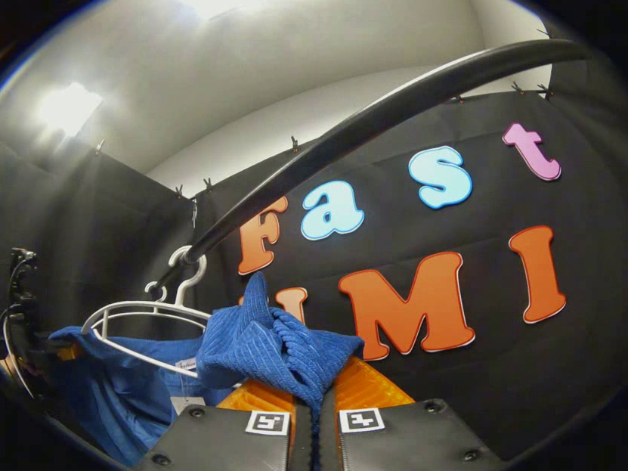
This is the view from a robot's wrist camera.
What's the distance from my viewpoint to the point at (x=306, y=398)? Approx. 7.4 centimetres.
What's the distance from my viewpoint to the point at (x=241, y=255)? Approx. 103.5 centimetres.
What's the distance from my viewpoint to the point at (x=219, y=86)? Approx. 156.1 centimetres.
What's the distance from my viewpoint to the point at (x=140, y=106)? Approx. 144.0 centimetres.
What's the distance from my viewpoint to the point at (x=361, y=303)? Approx. 72.1 centimetres.
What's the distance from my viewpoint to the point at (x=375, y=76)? Approx. 165.3 centimetres.
